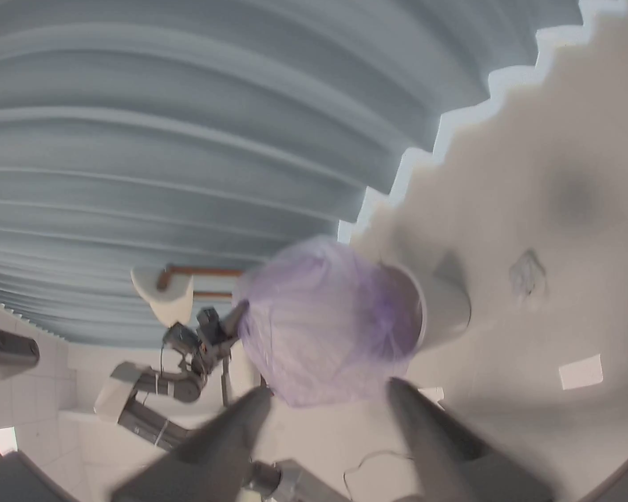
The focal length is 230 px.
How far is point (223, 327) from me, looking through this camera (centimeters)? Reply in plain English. From the lens, point (223, 327) is about 37.8 centimeters away.
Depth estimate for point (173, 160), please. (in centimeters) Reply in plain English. Point (173, 160) is at a depth of 58.2 centimeters.
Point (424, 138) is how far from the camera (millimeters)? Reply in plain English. Looking through the camera, point (424, 138) is about 594 millimeters away.
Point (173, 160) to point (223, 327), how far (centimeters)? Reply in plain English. A string stretched from point (173, 160) to point (223, 327) would measure 50.2 centimeters.
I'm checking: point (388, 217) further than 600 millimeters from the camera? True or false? True
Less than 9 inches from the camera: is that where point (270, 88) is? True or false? False
